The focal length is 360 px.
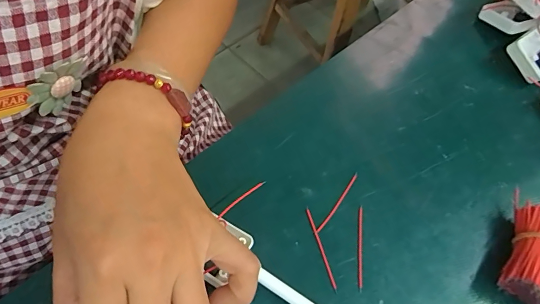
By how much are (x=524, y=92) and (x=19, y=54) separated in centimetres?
36.9

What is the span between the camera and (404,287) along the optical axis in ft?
0.799

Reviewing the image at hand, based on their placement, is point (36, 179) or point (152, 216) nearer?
point (152, 216)

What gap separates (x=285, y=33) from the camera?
4.204ft

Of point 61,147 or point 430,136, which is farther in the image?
point 430,136

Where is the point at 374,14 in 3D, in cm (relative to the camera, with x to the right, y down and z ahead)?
(36.9, -49.8, 139.9)

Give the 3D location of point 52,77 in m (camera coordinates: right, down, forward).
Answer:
(-0.113, -0.039, 0.175)

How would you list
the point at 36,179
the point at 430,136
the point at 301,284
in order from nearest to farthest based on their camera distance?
the point at 301,284
the point at 36,179
the point at 430,136

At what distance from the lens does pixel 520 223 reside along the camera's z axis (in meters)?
0.260

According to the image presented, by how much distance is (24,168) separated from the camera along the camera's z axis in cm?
25.4

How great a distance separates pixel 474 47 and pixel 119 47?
12.43 inches

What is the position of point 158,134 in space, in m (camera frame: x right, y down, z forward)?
(-0.061, -0.009, 0.193)

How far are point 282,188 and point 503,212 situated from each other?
154mm

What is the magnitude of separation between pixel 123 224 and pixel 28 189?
0.527 feet

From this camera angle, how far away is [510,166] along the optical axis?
301 mm

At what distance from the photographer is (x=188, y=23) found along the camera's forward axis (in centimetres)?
27.0

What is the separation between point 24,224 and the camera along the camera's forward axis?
0.867 feet

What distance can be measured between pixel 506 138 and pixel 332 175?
0.468 ft

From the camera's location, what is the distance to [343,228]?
255mm

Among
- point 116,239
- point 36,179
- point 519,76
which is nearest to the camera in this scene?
point 116,239

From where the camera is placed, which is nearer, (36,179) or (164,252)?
(164,252)

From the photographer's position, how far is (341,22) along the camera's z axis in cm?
92.1

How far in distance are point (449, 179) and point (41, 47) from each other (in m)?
0.279
